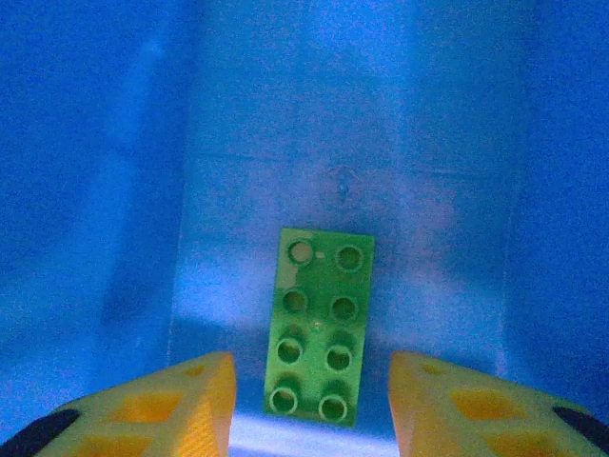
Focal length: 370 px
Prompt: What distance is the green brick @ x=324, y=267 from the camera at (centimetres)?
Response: 12.2 cm

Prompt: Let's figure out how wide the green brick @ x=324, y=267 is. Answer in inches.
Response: 1.2 in

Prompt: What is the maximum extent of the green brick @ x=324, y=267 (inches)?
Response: 2.4 in

